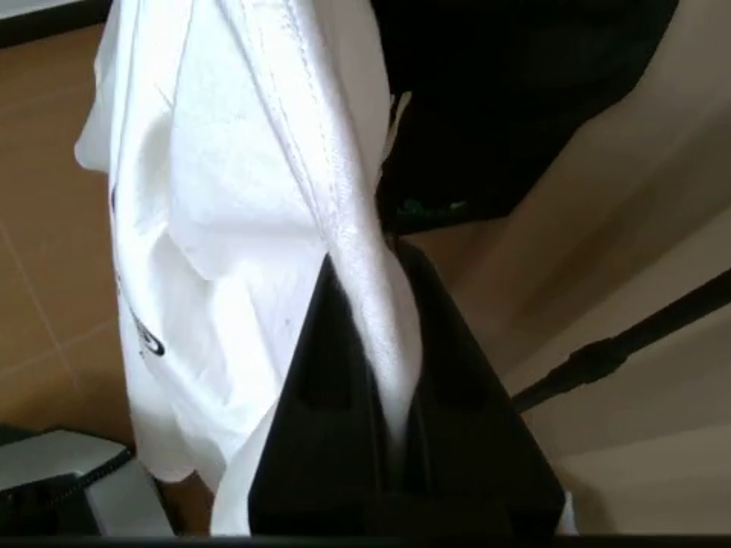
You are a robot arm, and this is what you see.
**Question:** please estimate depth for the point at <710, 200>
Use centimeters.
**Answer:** 62.5

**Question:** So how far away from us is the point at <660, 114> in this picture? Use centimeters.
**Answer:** 62.8

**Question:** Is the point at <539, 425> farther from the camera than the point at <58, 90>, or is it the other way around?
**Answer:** point at <58, 90>

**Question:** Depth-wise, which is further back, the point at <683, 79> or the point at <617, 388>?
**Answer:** point at <617, 388>

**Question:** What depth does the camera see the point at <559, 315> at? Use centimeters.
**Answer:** 92.3

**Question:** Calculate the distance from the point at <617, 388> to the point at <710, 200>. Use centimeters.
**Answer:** 38.5

